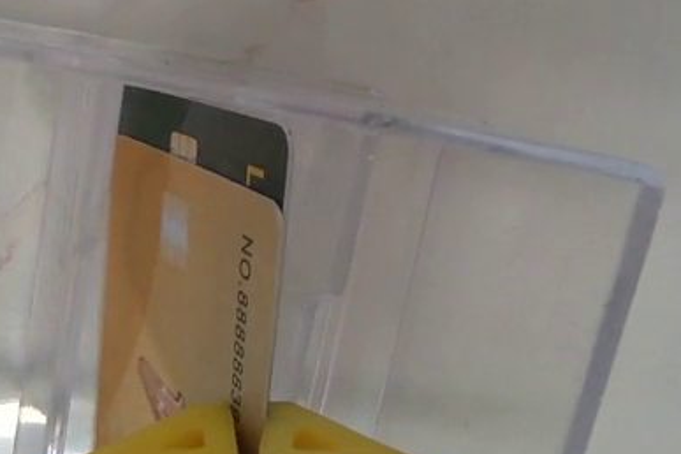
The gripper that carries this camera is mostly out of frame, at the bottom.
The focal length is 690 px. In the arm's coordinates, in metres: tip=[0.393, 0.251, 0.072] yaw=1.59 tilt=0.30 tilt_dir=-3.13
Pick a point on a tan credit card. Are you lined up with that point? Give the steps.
Tan credit card: pixel (196, 236)
Going straight down, the gripper lands at: (248, 305)
Error right in the picture: about -0.008 m
Error up in the picture: about 0.026 m
Picture right, in the arm's axes = (cos(yaw), sin(yaw)) = (cos(1.59), sin(1.59)) = (-0.019, 1.000)
Picture up, in the arm's axes = (-sin(yaw), cos(yaw)) = (-1.000, -0.019)
Move = error right * picture right + error up * picture up = -0.008 * (-0.019, 1.000) + 0.026 * (-1.000, -0.019) = (-0.026, -0.008) m
Target = tip + move = (0.393, 0.251) + (-0.026, -0.008) = (0.367, 0.243) m
Length of the move = sqrt((-0.026)^2 + (-0.008)^2) = 0.027 m
Lined up (within 0.02 m)? 0.027 >= 0.02, so no
